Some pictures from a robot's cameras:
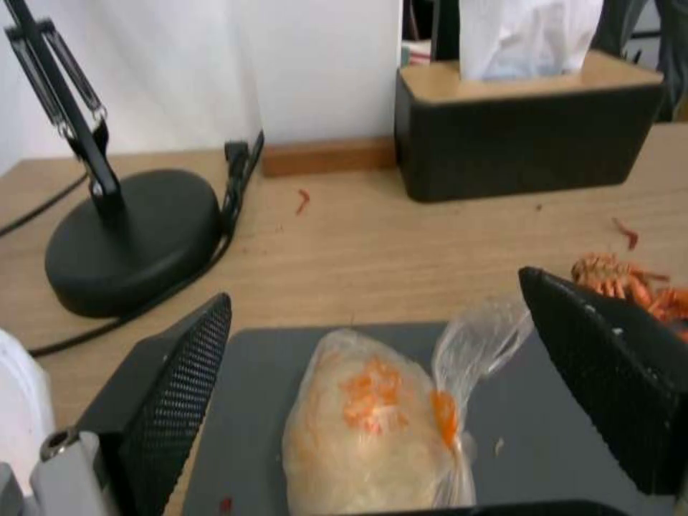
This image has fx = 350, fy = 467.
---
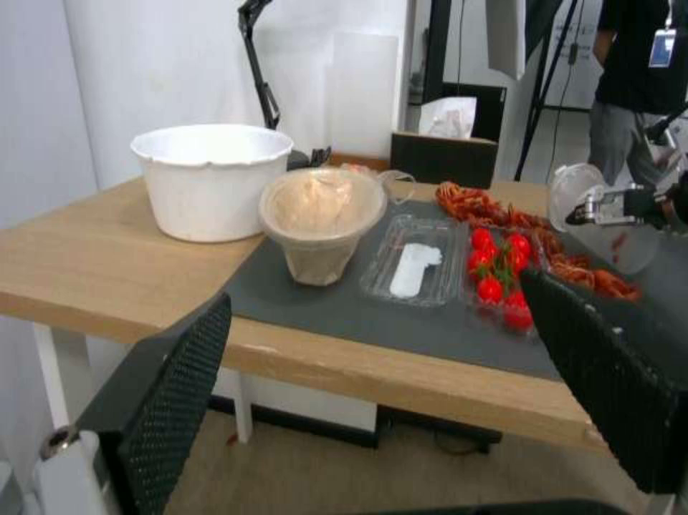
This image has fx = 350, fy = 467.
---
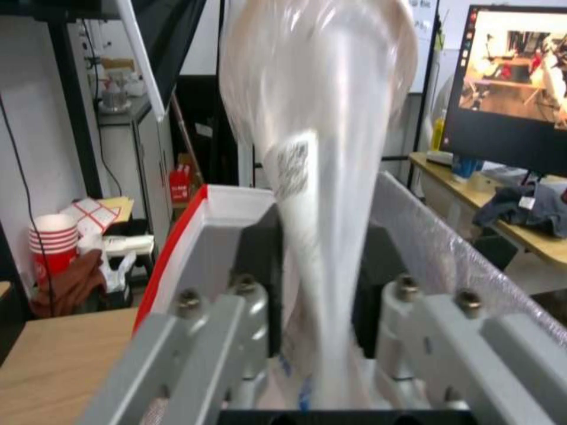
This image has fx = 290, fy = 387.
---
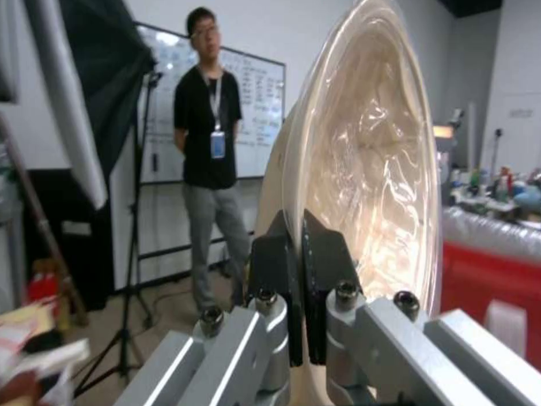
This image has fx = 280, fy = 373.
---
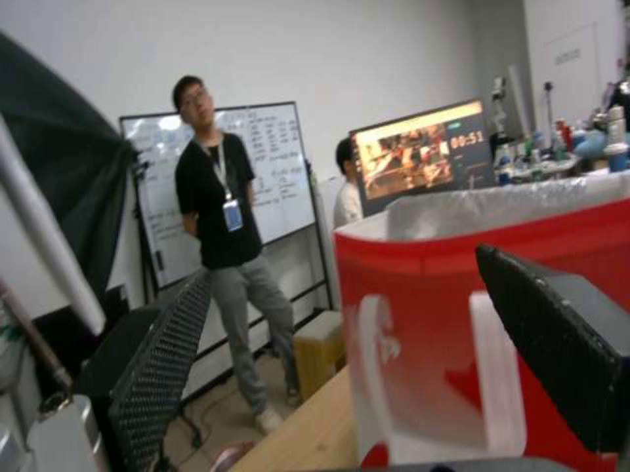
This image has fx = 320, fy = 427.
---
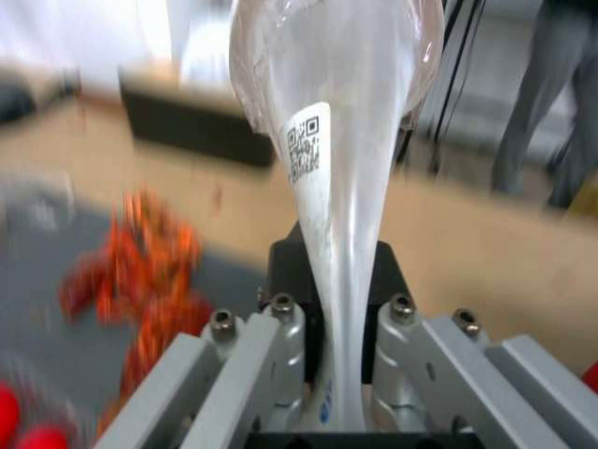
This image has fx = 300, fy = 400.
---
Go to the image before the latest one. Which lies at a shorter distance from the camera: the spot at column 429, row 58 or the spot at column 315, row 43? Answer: the spot at column 315, row 43
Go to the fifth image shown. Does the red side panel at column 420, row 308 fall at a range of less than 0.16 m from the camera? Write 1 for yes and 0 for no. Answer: 0
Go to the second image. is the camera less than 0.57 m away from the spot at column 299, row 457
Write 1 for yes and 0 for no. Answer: 0
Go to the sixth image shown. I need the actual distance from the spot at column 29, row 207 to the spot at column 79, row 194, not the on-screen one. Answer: 0.053 m
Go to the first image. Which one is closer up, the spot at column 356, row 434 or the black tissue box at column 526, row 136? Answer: the spot at column 356, row 434
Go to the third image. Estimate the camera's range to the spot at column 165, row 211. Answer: 2.082 m
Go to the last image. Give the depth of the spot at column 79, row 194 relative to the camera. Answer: 0.403 m
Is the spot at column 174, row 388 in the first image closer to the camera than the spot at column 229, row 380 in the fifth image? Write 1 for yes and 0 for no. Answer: 1
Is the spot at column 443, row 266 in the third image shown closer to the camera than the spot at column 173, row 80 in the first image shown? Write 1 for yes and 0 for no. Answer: 1
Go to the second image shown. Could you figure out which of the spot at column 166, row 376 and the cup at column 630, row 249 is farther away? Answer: the cup at column 630, row 249
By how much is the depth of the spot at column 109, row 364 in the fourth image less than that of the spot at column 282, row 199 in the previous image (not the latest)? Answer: 1.265 m
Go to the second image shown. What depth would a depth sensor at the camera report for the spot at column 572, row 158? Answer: 2.498 m
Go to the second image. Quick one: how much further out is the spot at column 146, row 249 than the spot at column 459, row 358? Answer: 0.145 m
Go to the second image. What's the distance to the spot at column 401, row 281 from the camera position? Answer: 0.420 m
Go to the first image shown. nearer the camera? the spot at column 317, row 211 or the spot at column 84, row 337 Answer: the spot at column 84, row 337
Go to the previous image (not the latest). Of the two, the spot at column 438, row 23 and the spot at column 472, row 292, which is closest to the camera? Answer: the spot at column 472, row 292
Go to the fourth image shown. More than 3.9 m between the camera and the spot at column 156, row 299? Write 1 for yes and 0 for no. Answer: 0
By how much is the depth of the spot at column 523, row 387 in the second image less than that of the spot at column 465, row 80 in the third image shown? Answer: 0.712 m
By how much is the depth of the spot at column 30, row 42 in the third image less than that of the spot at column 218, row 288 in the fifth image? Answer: 0.957 m
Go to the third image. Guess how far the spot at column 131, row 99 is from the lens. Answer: 1.711 m
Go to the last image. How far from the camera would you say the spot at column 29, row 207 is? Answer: 0.377 m
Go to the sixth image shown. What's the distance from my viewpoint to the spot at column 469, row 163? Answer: 2.186 m
